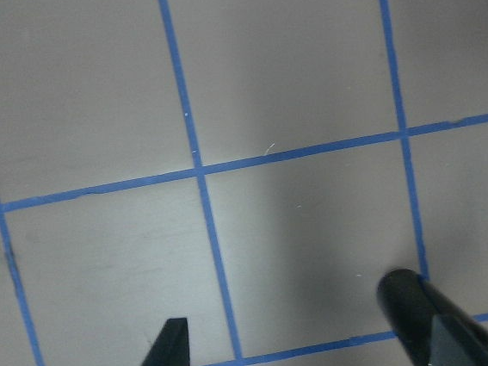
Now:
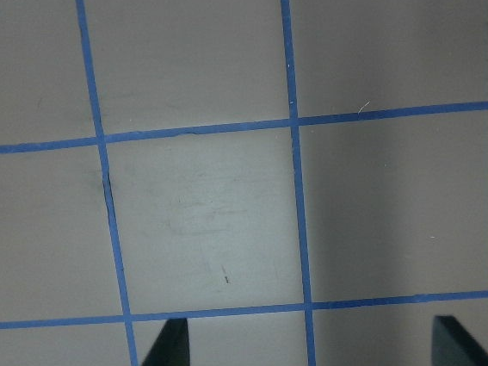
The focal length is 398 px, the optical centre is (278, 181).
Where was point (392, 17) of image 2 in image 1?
[287, 56]
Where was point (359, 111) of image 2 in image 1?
[265, 153]
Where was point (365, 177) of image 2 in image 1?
[280, 221]
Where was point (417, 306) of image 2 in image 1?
[353, 348]
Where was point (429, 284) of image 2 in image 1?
[362, 324]
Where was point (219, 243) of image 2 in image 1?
[136, 305]
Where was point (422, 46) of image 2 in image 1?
[320, 82]
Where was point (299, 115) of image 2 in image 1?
[204, 164]
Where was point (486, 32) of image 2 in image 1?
[384, 61]
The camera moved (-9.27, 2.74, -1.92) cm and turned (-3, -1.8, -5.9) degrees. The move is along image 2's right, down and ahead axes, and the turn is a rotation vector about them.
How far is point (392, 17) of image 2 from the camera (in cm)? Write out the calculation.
Same point in image 1: (287, 56)
Lens distortion: small
Without the rotation = (287, 56) rotated by (3, 1.8, 5.9) degrees = (314, 35)
Disparity in x = 314 - 392 = -78 px
Pixels from centre = 314 - 278 = 36 px
Depth = (focal length * move right - pixels from centre * move ahead) / disparity = (398 * (-9.27) - 36 * (-1.92)) / (-78) = (-3689.46 - (-69.12)) / (-78) = -3620.34 / (-78) = 46.4 cm
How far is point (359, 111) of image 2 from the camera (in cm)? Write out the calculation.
Same point in image 1: (265, 153)
Lens distortion: small
Without the rotation = (265, 153) rotated by (3, 1.8, 5.9) degrees = (281, 131)
Disparity in x = 281 - 359 = -78 px
Pixels from centre = 281 - 278 = 3 px
Depth = (focal length * move right - pixels from centre * move ahead) / disparity = (398 * (-9.27) - 3 * (-1.92)) / (-78) = (-3689.46 - (-5.76)) / (-78) = -3683.7 / (-78) = 47.2 cm
